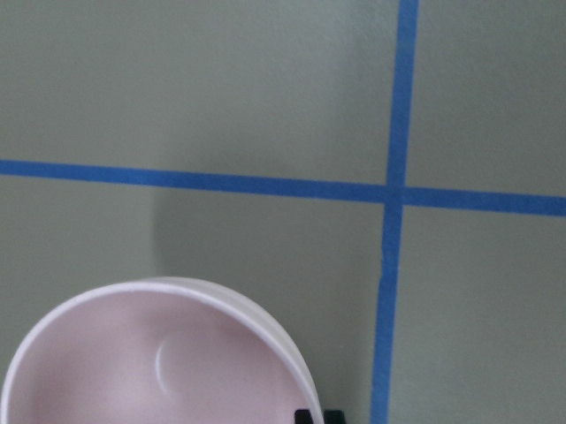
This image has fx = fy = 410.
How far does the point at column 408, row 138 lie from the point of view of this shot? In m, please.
About 0.224m.
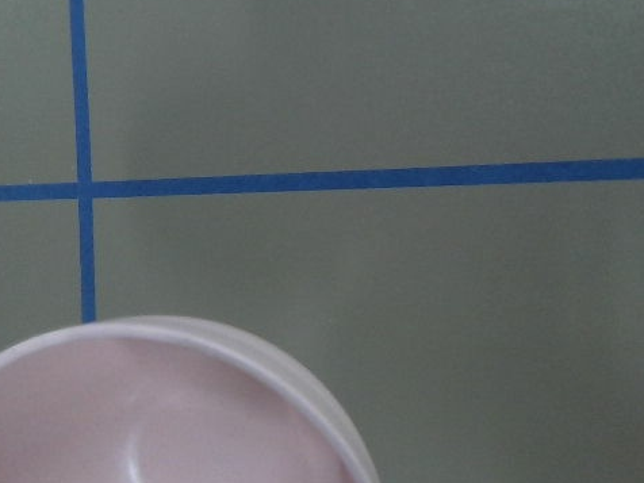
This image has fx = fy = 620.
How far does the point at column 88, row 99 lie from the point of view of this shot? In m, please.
About 0.374m.
